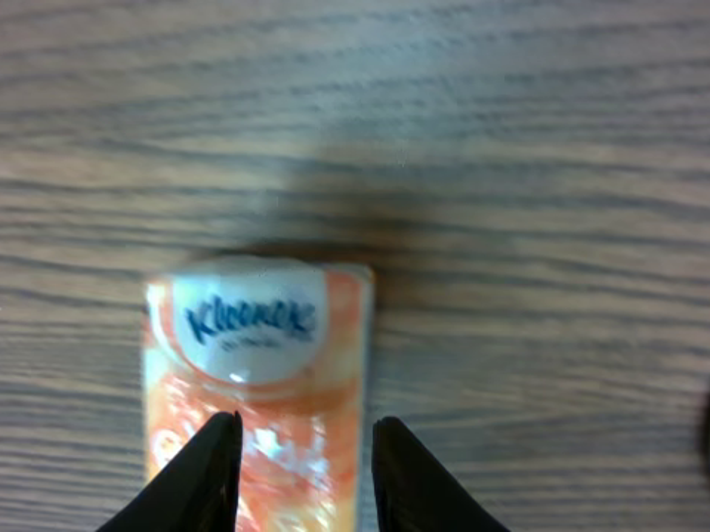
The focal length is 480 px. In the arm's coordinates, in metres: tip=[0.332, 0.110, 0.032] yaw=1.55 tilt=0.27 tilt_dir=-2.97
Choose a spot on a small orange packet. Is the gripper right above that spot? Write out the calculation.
Small orange packet: pixel (258, 327)
Spot straight below the gripper: (313, 411)
Error right in the picture ≈ -0.012 m
Error up in the picture ≈ 0.019 m
Picture right, in the arm's axes = (cos(yaw), sin(yaw)) = (cos(1.55), sin(1.55)) = (0.021, 1.000)
Picture up, in the arm's axes = (-sin(yaw), cos(yaw)) = (-1.000, 0.021)
Move = error right · picture right + error up · picture up = -0.012 · (0.021, 1.000) + 0.019 · (-1.000, 0.021) = (-0.019, -0.012) m
Goal = tip + move = (0.332, 0.110) + (-0.019, -0.012) = (0.313, 0.098) m
Length of the move = √((-0.019)² + (-0.012)²) = 0.022 m
Lined up (within 0.02 m)? 0.022 ≥ 0.02, so no
